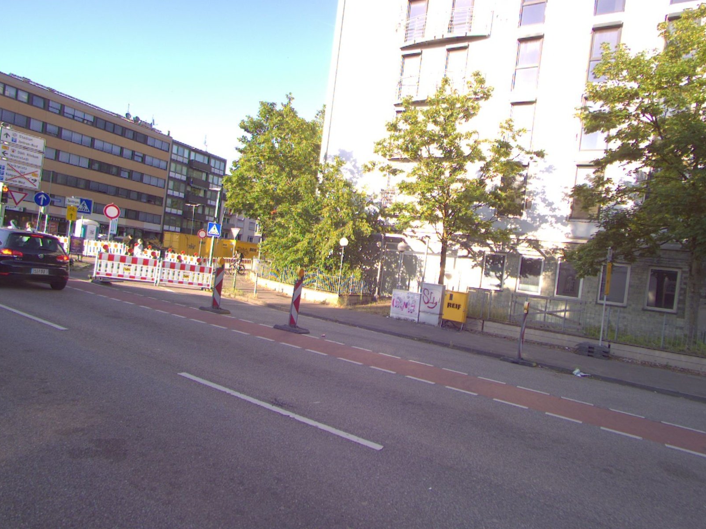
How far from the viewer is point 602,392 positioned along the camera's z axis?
26.6ft

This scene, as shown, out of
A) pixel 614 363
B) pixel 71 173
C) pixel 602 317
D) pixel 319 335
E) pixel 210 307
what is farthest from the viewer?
pixel 71 173

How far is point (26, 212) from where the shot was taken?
55.2 metres

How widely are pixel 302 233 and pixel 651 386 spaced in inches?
594

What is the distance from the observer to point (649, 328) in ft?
53.7

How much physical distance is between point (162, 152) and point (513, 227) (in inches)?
2566

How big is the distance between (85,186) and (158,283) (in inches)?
2023

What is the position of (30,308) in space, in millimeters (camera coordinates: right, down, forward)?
(-6366, 847, 8770)

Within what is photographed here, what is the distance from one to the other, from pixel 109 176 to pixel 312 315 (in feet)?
200

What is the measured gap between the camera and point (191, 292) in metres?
17.8

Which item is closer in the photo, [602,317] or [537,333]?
[537,333]

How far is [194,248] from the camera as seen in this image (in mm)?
47254

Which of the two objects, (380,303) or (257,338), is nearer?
(257,338)

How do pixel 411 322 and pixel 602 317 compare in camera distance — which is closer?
pixel 411 322

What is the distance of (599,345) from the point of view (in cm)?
1211

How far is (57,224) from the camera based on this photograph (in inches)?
2332

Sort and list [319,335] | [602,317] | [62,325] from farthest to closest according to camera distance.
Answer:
1. [602,317]
2. [319,335]
3. [62,325]

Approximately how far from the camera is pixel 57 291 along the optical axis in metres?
12.3

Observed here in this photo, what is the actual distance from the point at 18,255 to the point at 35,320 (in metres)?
4.59

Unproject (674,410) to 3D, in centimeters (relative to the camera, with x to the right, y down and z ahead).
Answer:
(560, 245, 736)

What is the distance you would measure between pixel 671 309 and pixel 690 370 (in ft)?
19.9

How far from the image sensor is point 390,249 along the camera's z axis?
22273 millimetres

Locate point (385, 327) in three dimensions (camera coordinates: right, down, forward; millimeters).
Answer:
(1020, 1907, 13567)
